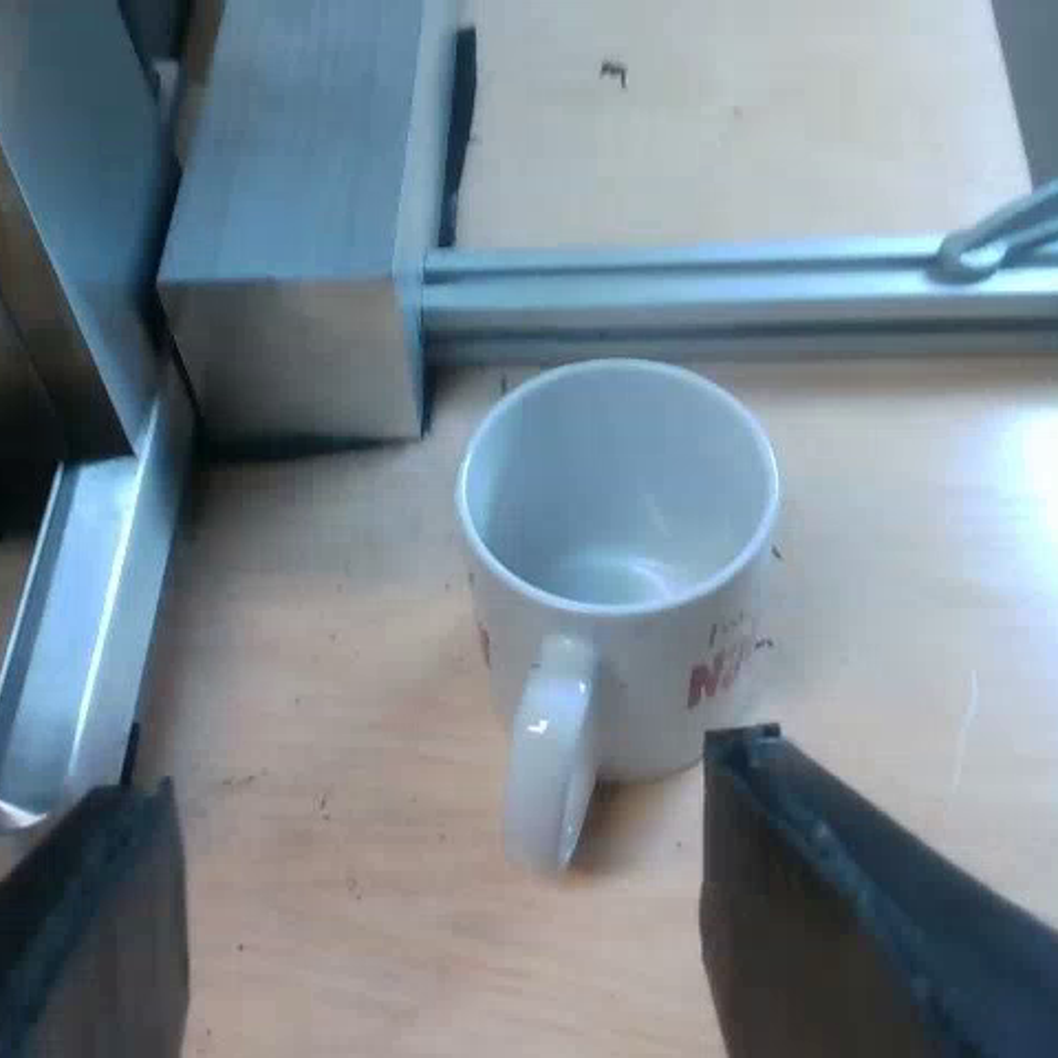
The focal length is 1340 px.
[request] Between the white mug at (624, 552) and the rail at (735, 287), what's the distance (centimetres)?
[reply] about 11.4 cm
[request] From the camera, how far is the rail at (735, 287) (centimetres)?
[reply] about 45.9 cm
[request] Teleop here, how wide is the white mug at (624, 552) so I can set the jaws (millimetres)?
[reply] about 74 mm
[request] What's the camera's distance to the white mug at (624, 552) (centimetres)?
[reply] about 40.6 cm
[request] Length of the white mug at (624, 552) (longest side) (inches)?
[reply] about 4.8 in
